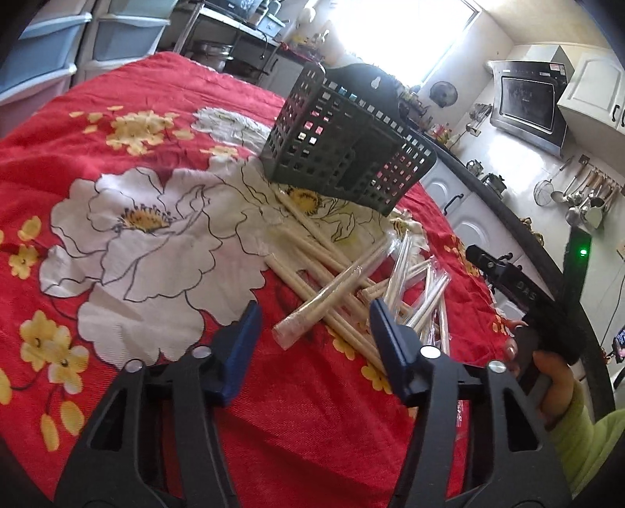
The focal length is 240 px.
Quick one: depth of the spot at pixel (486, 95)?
1604 mm
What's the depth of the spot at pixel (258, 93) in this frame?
466 mm
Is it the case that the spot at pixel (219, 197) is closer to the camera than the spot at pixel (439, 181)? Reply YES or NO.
YES
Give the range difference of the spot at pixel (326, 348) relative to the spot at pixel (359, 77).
-96 mm
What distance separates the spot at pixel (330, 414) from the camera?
99 mm
